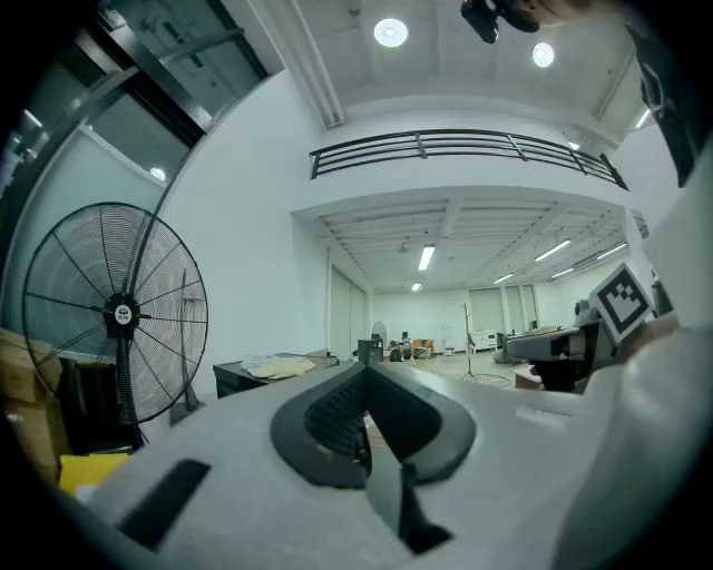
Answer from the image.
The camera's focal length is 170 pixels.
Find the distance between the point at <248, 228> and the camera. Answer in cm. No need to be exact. 124 cm from the camera.
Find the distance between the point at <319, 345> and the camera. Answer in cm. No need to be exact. 234 cm from the camera.
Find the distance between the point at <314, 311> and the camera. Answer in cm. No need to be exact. 232 cm from the camera.
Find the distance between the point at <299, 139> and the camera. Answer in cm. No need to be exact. 193 cm from the camera.
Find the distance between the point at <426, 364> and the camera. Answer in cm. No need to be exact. 449 cm from the camera.
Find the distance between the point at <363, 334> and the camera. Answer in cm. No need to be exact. 571 cm from the camera.
